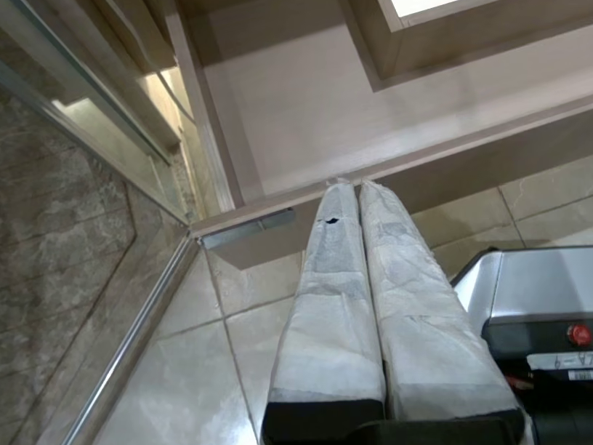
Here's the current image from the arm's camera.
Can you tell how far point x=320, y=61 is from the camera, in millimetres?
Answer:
708
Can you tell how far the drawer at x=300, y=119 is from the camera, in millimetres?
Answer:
689
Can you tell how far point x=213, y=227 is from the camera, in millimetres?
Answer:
439
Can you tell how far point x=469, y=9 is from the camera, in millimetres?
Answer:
583
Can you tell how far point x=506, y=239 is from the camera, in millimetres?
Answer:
883
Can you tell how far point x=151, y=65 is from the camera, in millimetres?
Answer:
764
